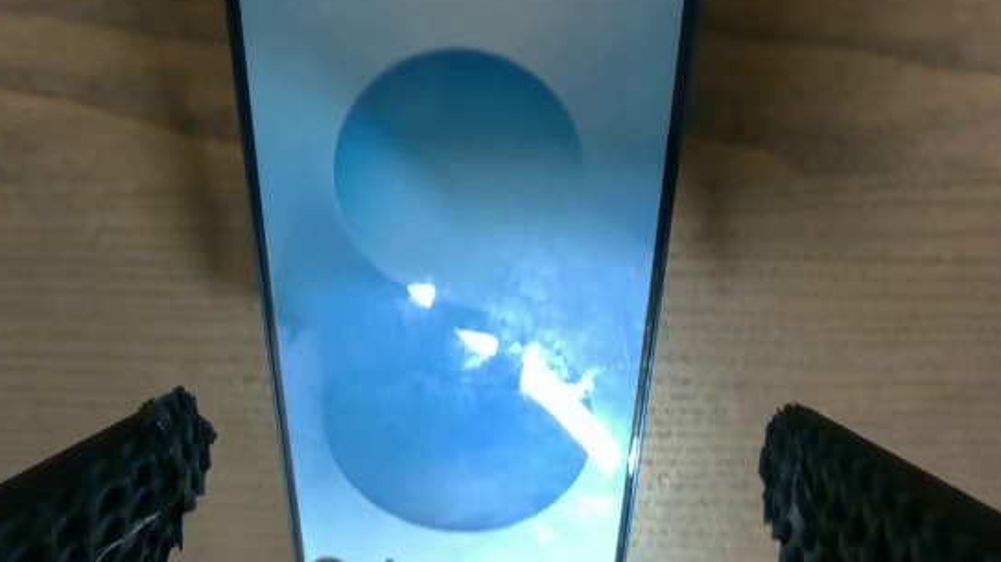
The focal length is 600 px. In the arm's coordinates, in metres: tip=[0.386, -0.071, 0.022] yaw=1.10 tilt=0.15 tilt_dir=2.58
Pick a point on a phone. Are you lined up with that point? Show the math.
Phone: pixel (463, 175)
Going straight down, the gripper lands at: (477, 370)
Error right in the picture ≈ -0.002 m
Error up in the picture ≈ 0.038 m
Picture right, in the arm's axes = (cos(yaw), sin(yaw)) = (cos(1.10), sin(1.10)) = (0.454, 0.891)
Picture up, in the arm's axes = (-sin(yaw), cos(yaw)) = (-0.891, 0.454)
Move = error right × picture right + error up × picture up = -0.002 × (0.454, 0.891) + 0.038 × (-0.891, 0.454) = (-0.035, 0.015) m
Target = tip + move = (0.386, -0.071) + (-0.035, 0.015) = (0.351, -0.056) m
Length of the move = √((-0.035)² + 0.015²) = 0.038 m
Lined up (within 0.02 m)? 0.038 ≥ 0.02, so no
